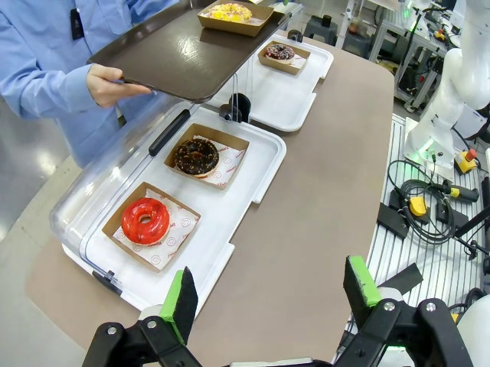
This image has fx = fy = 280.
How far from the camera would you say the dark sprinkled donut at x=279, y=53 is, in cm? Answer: Close to 80.3 cm.
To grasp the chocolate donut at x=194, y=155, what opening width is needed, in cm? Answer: 9.5 cm or so.
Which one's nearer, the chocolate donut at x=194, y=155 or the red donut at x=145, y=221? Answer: It looks like the red donut is nearer.
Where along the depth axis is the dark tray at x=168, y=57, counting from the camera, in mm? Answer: Somewhere near 478 mm.
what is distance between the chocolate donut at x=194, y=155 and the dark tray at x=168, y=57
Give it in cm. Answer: Estimated: 20.8 cm.
